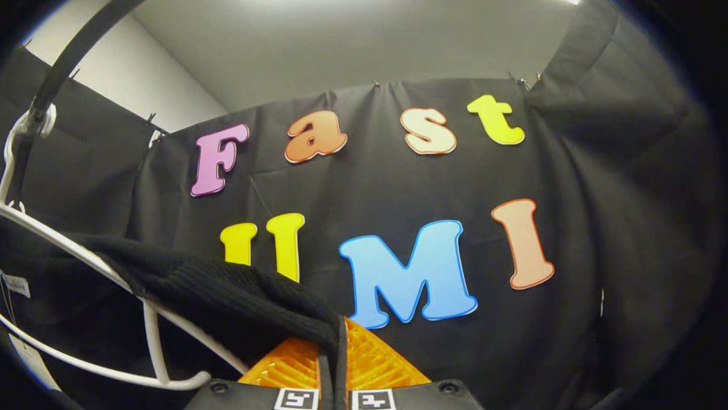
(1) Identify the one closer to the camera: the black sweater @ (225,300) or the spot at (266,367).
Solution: spot at (266,367)
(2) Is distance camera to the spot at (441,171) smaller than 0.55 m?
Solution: No.
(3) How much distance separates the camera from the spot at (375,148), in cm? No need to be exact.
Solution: 76
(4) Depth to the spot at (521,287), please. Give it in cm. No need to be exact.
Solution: 53
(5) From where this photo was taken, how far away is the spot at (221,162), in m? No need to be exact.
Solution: 0.80
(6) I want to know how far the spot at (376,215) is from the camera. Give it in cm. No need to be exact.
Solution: 67
